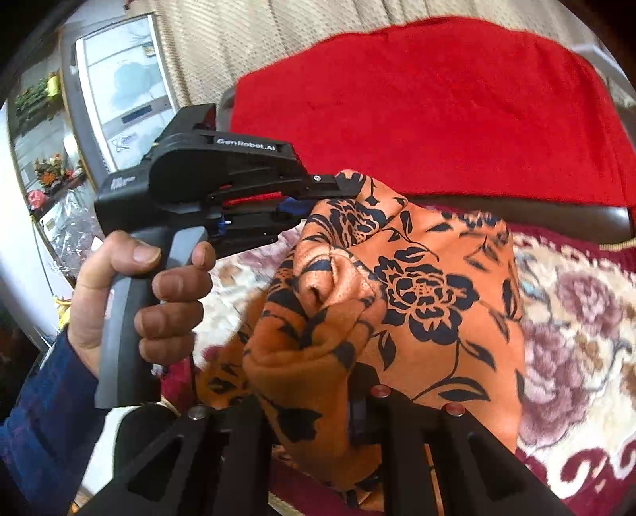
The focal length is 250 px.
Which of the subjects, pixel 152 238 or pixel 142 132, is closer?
pixel 152 238

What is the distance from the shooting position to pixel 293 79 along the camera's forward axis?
541 mm

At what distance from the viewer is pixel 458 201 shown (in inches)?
16.74

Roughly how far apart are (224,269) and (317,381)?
47.2cm

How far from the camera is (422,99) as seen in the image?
40.3 cm

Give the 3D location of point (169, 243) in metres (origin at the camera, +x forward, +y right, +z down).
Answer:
(0.126, -0.091, -0.021)

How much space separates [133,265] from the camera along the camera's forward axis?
0.108 m

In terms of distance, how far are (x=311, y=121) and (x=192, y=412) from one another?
2.229 feet

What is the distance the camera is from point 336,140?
0.537 metres

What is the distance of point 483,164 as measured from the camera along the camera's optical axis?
37.1 cm

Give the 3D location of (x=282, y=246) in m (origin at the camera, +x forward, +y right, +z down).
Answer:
(0.508, -0.079, -0.067)

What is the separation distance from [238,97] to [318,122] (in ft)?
1.195

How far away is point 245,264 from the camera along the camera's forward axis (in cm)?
49.2

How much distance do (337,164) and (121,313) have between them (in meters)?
0.557

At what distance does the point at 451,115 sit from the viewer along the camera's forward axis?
15.00 inches

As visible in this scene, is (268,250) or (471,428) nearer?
(471,428)

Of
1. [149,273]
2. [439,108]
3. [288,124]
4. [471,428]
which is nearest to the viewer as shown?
[471,428]
